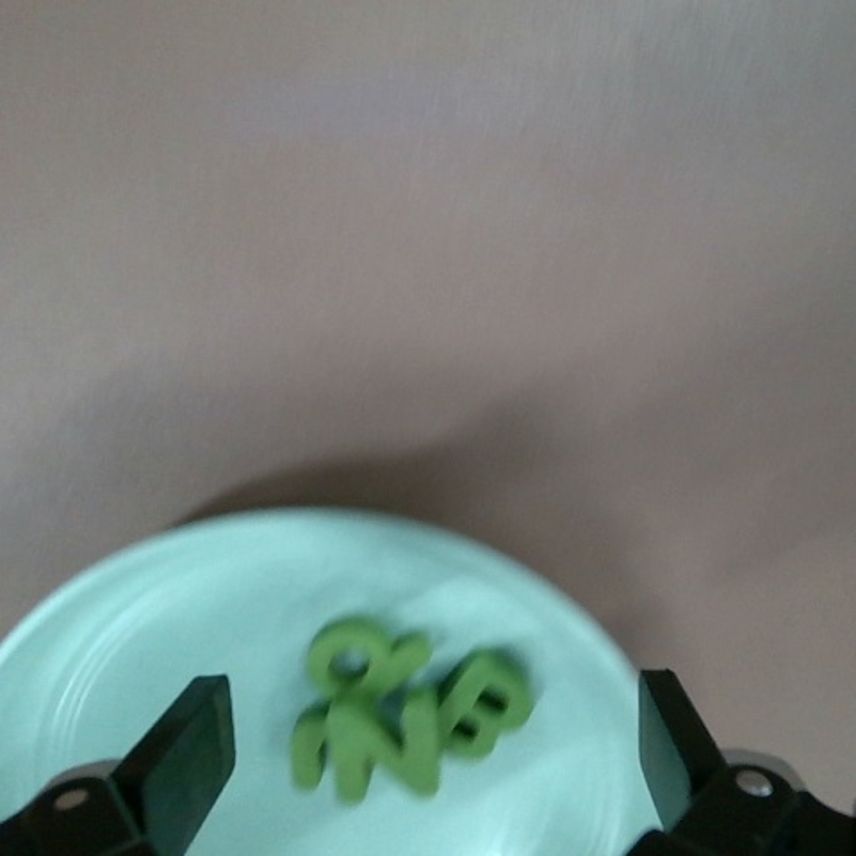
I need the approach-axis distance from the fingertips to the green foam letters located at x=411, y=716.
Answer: 2.4cm
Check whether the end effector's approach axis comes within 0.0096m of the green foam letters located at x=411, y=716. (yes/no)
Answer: no
